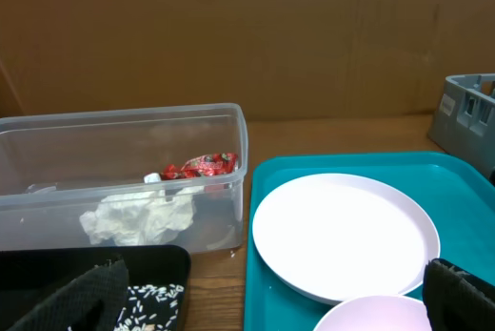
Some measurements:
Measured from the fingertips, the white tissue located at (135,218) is 22.4 centimeters away.
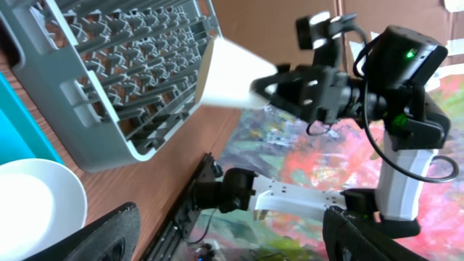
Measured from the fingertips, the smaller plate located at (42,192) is 30.1 centimeters away.
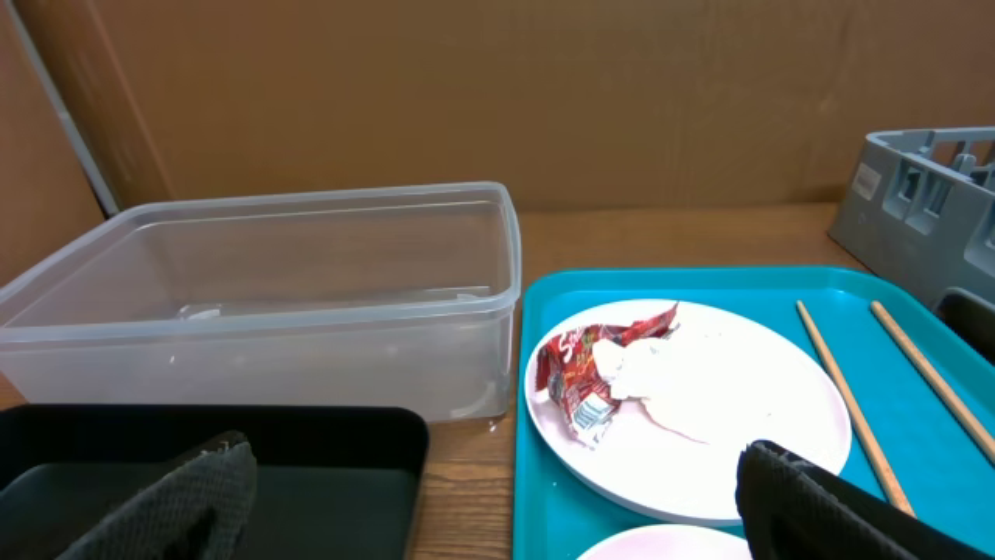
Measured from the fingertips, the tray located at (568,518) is 19.5 centimeters away.
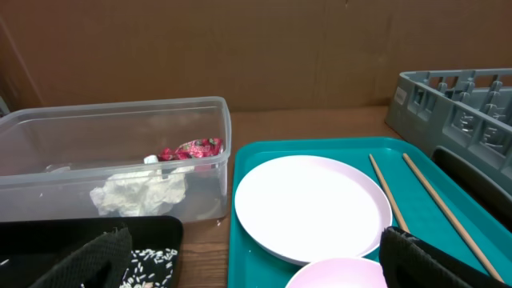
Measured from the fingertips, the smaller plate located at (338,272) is 16.0 centimeters away.
